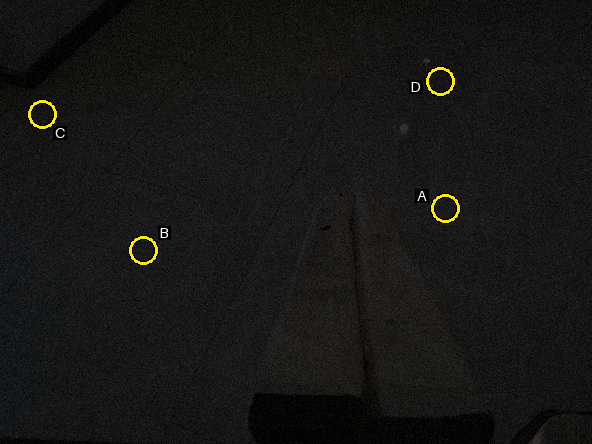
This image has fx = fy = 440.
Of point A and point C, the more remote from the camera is point C.
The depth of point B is 89.5 cm.
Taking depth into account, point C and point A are 102.5 cm apart.
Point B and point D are 86.1 cm apart.
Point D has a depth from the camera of 117.0 cm.
